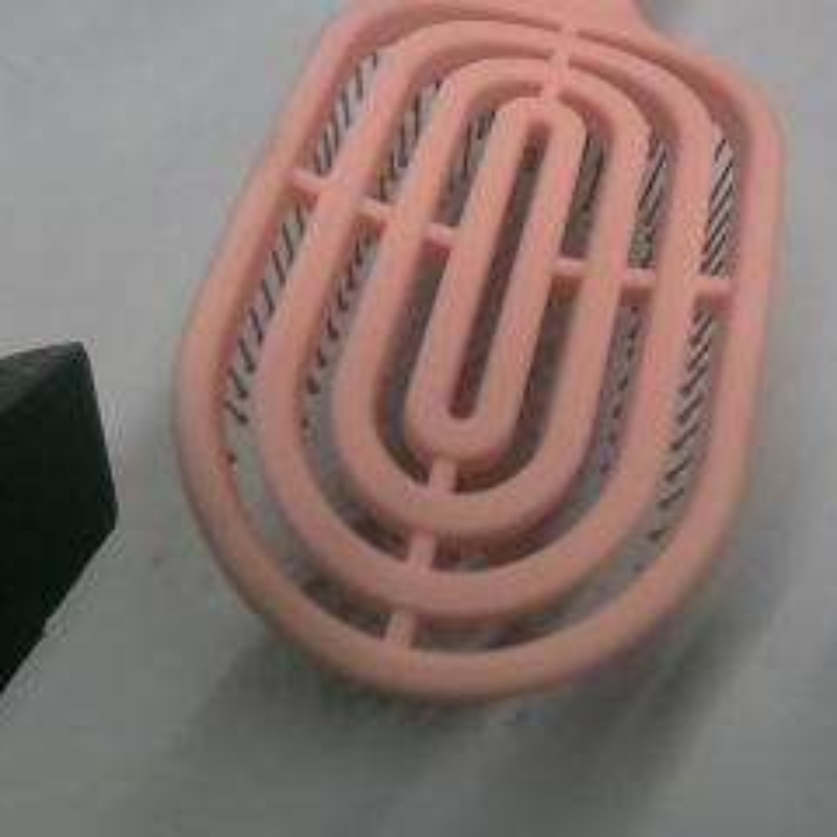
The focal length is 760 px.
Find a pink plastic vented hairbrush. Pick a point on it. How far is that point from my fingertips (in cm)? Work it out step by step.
Where the fingertips would meet: at (480, 386), depth ~ 10.8 cm
Pink plastic vented hairbrush: at (476, 343), depth ~ 10.8 cm
Forward = object depth - fingertip depth = 10.8 - 10.8 = 0.0 cm
Right of the fingertips ~ -0.1 cm
Down from the fingertips ~ -0.6 cm
Straight-line distance = sqrt(forward**2 + right**2 + down**2) = sqrt(0.0**2 + (-0.1)**2 + (-0.6)**2) = 0.6 cm
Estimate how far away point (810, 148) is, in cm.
15.4
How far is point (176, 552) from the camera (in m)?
0.126
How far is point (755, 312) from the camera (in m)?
0.101
